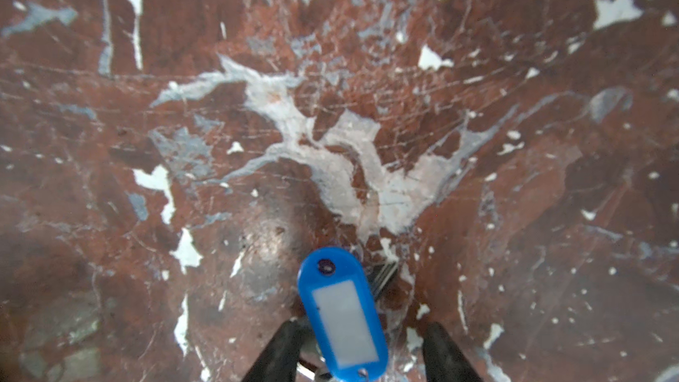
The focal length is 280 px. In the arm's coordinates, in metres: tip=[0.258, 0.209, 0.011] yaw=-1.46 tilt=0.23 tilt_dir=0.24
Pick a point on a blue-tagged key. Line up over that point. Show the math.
Blue-tagged key: pixel (336, 296)
Where the gripper would land: (354, 335)
Error right in the picture: about -0.006 m
Error up in the picture: about 0.017 m
Picture right, in the arm's axes = (cos(yaw), sin(yaw)) = (cos(-1.46), sin(-1.46)) = (0.111, -0.994)
Picture up, in the arm's axes = (-sin(yaw), cos(yaw)) = (0.994, 0.111)
Move = error right * picture right + error up * picture up = -0.006 * (0.111, -0.994) + 0.017 * (0.994, 0.111) = (0.016, 0.008) m
New position = tip + move = (0.258, 0.209) + (0.016, 0.008) = (0.274, 0.217) m
Length of the move = sqrt(0.016^2 + 0.008^2) = 0.018 m
Lined up to begin with (within 0.02 m)? 0.018 < 0.02, so yes
